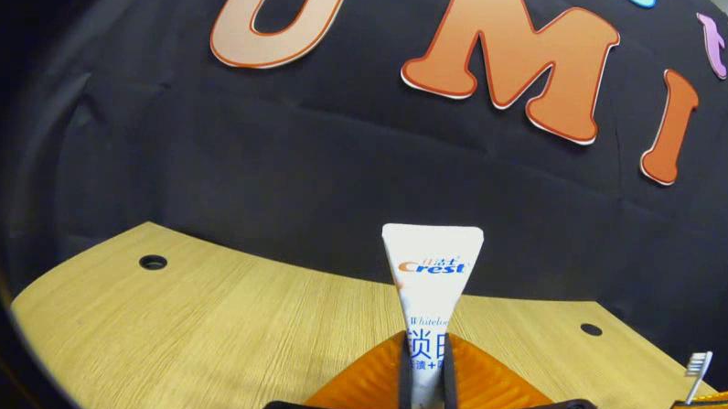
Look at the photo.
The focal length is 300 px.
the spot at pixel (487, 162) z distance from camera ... 461 millimetres.
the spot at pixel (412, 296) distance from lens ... 127 millimetres.
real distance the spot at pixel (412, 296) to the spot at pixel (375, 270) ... 423 millimetres.
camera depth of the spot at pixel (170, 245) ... 500 millimetres.
